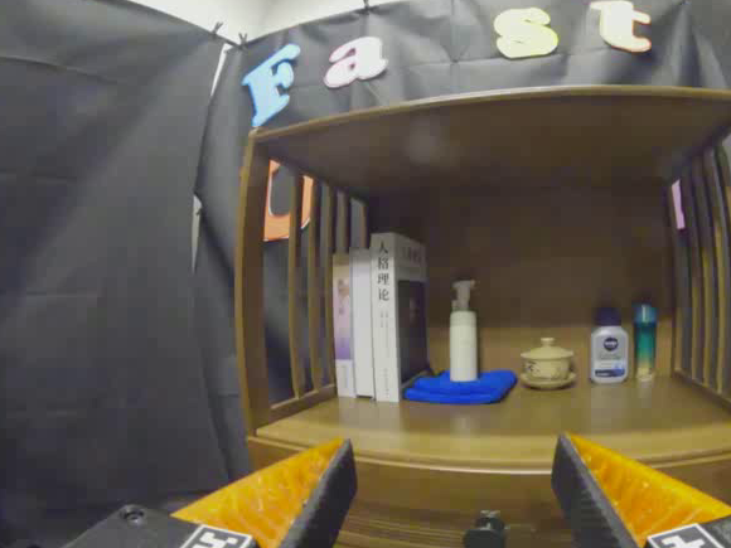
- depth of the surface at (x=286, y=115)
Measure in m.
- 1.314 m
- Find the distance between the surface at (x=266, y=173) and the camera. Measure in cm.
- 47.6 cm
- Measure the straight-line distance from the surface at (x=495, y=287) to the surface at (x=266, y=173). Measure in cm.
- 41.6 cm
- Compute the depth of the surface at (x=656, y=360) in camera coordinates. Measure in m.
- 0.518 m
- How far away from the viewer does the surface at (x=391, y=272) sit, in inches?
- 22.1 in
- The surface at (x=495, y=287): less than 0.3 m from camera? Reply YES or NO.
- NO
